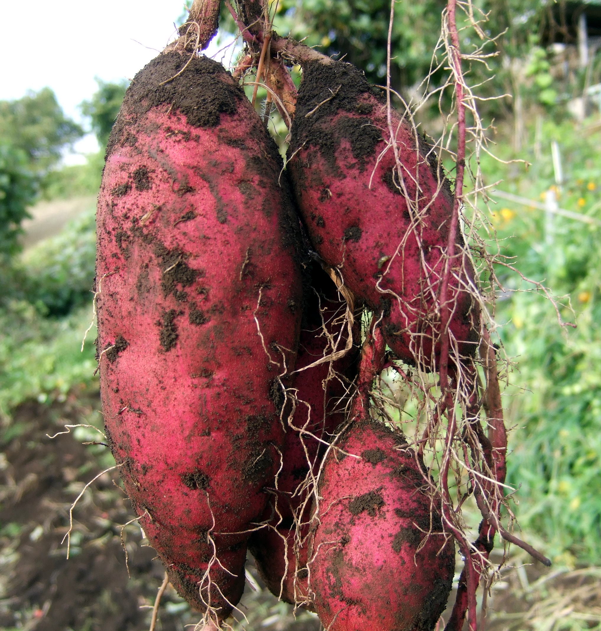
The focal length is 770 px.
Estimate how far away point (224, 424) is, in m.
0.278
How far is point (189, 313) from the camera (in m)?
0.273
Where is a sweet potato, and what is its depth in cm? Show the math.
Position in the image: (197, 317)
Edge pixels: (188, 56), (215, 621)
Apparent size = √((215 − 188)² + (621 − 56)²) = 566 px
True size ≈ 20.5 cm
Distance from the camera = focal length × true size ÷ apparent size = 770 × 20.5 ÷ 566 = 27.9 cm
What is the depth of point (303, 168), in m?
0.283
